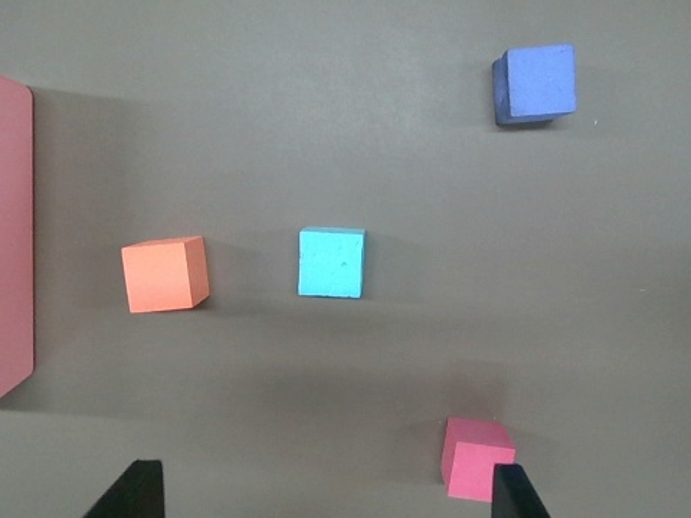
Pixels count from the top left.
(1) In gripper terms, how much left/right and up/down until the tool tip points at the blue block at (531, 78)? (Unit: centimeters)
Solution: Right 15.6 centimetres and up 19.8 centimetres
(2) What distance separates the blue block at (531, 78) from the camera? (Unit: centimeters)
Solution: 49.1 centimetres
